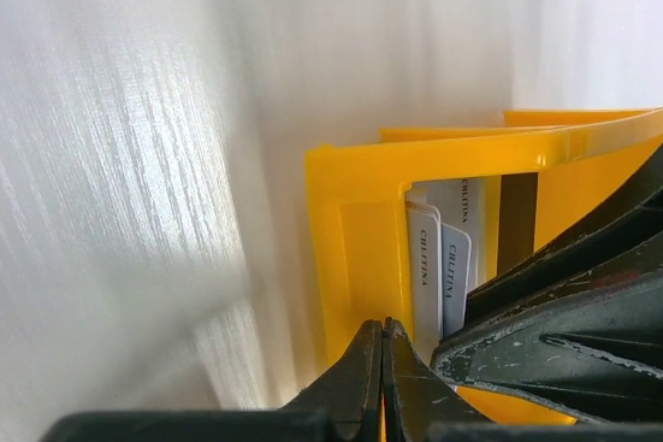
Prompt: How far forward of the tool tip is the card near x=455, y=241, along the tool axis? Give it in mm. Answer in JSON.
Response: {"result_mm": 15}

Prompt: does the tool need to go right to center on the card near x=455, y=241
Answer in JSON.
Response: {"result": true}

